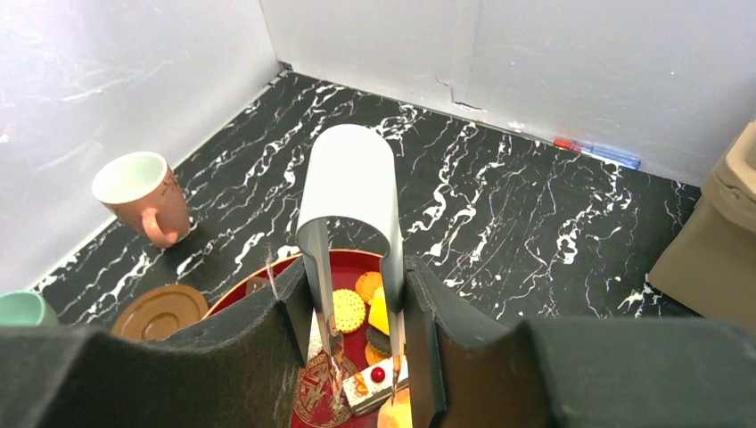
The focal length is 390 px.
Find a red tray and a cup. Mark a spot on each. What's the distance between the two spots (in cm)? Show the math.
Red tray: at (353, 262), depth ≈ 45.5 cm
Cup: at (127, 177), depth ≈ 46.2 cm
Gap in the image plane ≈ 29.2 cm
Depth gap = 46.2 − 45.5 = 0.7 cm
Straight-line distance = √(gap in the image plane² + depth gap²) = √(29.2² + 0.7²) = 29.2 cm
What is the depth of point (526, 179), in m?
0.546
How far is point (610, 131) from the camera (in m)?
0.557
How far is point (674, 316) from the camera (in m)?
0.410
